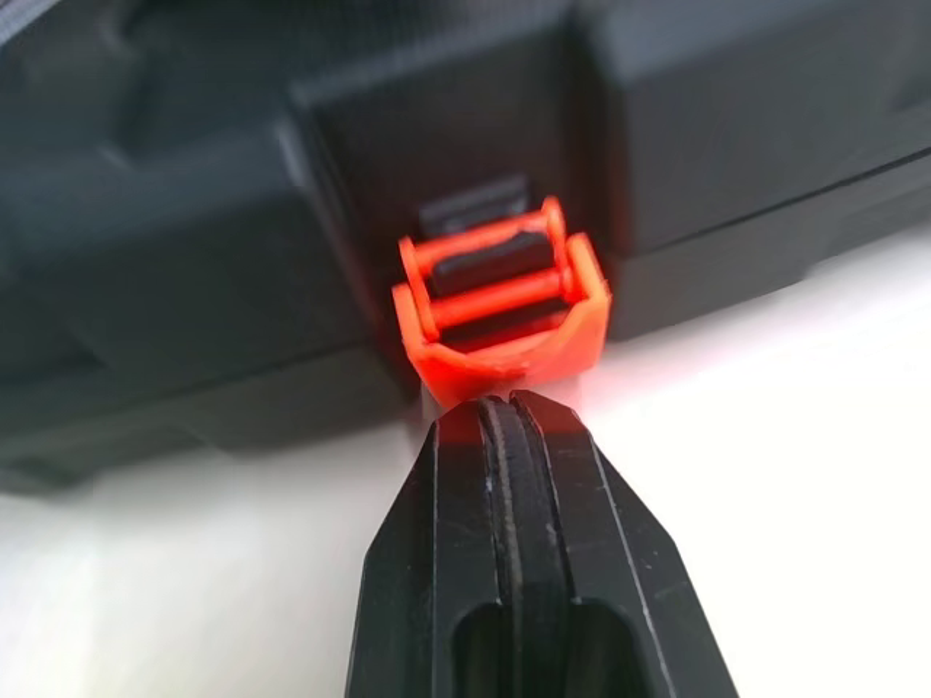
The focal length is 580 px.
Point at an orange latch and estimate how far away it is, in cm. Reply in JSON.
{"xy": [557, 345], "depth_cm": 8.1}
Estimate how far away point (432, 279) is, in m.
0.079
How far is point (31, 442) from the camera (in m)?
0.093
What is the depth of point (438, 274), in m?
0.077
